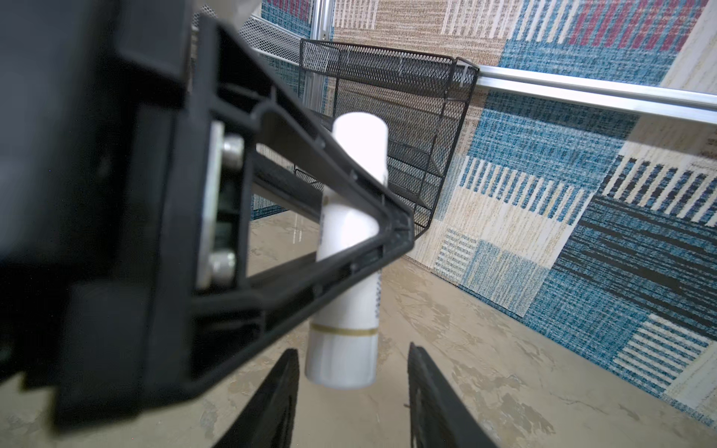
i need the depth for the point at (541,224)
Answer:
47.1 centimetres.
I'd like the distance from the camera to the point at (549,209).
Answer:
45.9 centimetres.
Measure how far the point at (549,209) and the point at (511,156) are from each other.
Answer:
11.2 centimetres.
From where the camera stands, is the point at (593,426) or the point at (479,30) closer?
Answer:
The point at (593,426).
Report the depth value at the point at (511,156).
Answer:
47.6 centimetres.
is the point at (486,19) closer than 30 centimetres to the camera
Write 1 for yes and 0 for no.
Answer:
0
